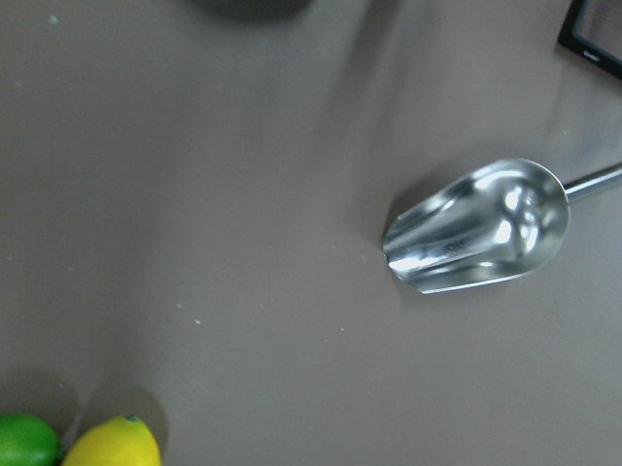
> Is the metal scoop seen at [479, 227] at less than 58 cm from the camera? Write 1 for yes and 0 for no.
1
> what is distance of the spot at pixel [601, 373] to the camera
Give it in centimetres. Leave out the unit.
43.7
> Is the camera closer to the spot at pixel [459, 419] than to the spot at pixel [112, 55]? Write 1 for yes and 0 for no.
0
